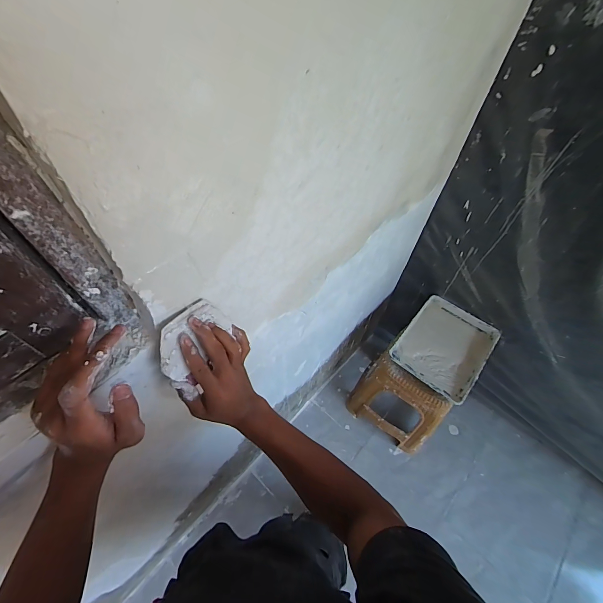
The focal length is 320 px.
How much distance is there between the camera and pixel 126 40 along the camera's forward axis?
190mm

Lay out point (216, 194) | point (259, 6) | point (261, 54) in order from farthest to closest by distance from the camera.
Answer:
1. point (216, 194)
2. point (261, 54)
3. point (259, 6)

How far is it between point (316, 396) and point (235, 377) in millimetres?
1099

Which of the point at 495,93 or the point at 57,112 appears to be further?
the point at 495,93

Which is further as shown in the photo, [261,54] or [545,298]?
[545,298]

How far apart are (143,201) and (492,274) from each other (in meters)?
1.091

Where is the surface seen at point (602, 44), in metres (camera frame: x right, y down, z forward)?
(0.549, -0.469, 0.579)

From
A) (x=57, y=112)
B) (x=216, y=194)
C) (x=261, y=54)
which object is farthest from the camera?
(x=216, y=194)

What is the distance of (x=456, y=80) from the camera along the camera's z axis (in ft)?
1.898

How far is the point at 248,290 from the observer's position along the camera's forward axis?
1.538ft

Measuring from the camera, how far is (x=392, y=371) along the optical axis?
1105mm

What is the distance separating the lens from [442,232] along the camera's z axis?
3.414ft

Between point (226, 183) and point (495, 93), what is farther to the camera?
point (495, 93)

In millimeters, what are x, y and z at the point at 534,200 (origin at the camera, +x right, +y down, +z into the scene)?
(607, -264, 827)

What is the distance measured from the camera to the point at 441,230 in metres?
1.037

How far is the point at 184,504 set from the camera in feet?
2.960

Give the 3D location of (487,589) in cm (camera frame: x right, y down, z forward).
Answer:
(63.6, 98.5, 108.5)

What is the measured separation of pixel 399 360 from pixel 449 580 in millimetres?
842

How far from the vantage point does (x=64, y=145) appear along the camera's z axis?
0.651ft

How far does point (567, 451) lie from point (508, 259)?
0.698 m

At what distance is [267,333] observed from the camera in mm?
620

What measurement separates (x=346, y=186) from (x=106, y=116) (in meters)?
0.365

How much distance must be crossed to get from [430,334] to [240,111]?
1.045m
